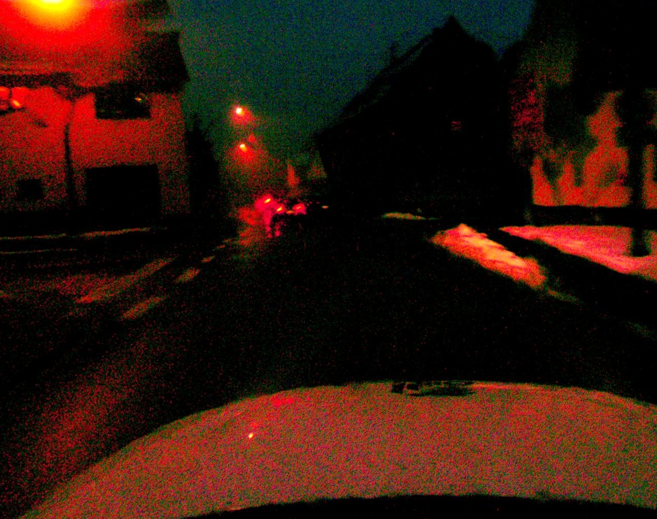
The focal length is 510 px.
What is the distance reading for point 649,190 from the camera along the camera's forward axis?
38.5 ft

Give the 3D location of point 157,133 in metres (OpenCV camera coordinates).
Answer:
(-6.74, -5.03, 21.44)

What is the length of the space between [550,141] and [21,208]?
61.7 feet

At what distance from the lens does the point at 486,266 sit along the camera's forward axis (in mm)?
9613

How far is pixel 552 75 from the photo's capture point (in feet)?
48.1

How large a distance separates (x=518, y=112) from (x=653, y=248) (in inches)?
302

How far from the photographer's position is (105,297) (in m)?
9.06

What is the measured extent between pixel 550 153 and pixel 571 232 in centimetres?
512

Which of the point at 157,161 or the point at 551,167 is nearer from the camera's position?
the point at 551,167

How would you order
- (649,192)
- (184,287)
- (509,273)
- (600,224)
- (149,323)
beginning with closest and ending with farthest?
1. (149,323)
2. (509,273)
3. (184,287)
4. (649,192)
5. (600,224)

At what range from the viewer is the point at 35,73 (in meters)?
19.6

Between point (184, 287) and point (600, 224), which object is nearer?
point (184, 287)

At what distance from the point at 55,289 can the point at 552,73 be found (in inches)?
555

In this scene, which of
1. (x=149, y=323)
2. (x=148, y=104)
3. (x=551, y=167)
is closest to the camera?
(x=149, y=323)

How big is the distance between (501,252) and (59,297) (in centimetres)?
800

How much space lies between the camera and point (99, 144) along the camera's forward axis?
20924 mm

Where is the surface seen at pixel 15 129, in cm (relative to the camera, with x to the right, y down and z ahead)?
(-1101, -473, 2011)

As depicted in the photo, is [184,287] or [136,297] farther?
[184,287]

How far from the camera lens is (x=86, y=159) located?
68.5 ft

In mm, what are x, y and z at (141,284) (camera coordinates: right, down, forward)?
(-3356, 403, 10305)

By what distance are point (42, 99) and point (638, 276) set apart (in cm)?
2079

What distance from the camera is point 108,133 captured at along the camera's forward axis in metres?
21.0

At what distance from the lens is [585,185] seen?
13.9 metres
